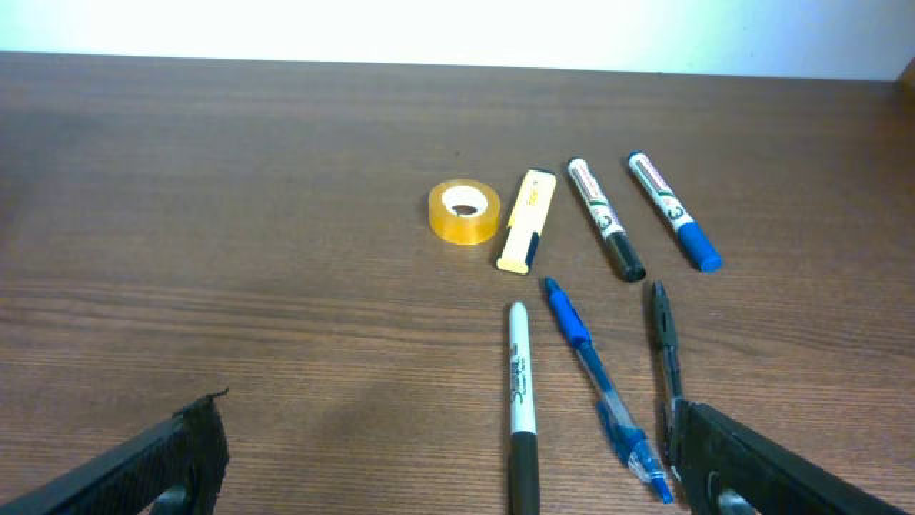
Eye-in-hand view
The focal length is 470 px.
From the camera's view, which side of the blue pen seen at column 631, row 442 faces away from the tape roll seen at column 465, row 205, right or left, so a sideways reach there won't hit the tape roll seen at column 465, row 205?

right

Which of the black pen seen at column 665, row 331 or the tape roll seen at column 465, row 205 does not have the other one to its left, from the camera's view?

the tape roll

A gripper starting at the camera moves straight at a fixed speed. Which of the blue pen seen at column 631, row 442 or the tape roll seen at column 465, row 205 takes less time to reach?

the blue pen

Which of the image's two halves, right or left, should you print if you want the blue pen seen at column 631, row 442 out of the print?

left

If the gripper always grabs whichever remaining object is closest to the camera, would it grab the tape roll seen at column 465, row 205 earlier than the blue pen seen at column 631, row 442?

no

